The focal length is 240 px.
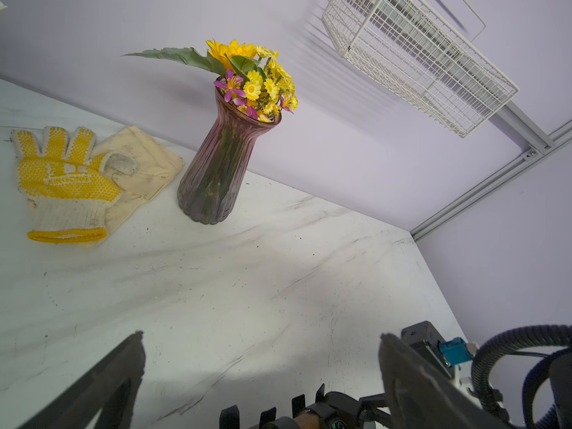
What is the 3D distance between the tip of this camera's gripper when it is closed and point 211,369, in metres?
0.27

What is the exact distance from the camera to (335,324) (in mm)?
461

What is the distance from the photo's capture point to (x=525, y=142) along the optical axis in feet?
2.25

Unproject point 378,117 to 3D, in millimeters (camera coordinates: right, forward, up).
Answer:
(209, 571, 208)

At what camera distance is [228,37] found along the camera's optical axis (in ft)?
1.34

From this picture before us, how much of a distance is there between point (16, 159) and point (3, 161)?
0.01 metres

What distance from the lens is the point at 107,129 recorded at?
0.42 meters

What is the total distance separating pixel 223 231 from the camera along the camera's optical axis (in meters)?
0.44

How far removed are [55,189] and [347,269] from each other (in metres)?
0.55

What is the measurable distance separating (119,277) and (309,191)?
0.51 meters

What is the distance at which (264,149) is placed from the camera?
577mm

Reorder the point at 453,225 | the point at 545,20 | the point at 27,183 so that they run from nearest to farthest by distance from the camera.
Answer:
1. the point at 27,183
2. the point at 545,20
3. the point at 453,225

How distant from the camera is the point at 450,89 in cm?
48.9

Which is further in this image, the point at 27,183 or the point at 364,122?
the point at 364,122

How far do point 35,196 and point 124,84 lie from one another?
25.6 centimetres

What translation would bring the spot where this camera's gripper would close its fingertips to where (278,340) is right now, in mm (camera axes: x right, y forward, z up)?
(-5, 284, -134)

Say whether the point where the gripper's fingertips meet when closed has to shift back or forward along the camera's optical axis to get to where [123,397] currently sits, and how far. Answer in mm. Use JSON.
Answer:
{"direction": "back", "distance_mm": 19}

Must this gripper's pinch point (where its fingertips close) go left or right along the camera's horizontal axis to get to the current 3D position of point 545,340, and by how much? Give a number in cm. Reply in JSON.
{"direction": "right", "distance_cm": 15.7}

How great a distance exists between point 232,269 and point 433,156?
60.1 centimetres

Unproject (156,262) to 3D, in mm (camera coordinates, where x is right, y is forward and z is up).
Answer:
(-191, 340, -67)

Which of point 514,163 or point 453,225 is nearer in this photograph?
point 514,163

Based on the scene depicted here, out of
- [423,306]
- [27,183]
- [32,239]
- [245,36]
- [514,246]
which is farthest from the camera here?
[514,246]

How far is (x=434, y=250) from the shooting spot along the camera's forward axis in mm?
864

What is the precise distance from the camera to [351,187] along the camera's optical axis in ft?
2.33

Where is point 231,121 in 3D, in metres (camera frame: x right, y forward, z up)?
(-0.070, 0.303, 0.112)

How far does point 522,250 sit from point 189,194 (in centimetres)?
83.9

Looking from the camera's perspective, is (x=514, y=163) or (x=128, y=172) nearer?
(x=128, y=172)
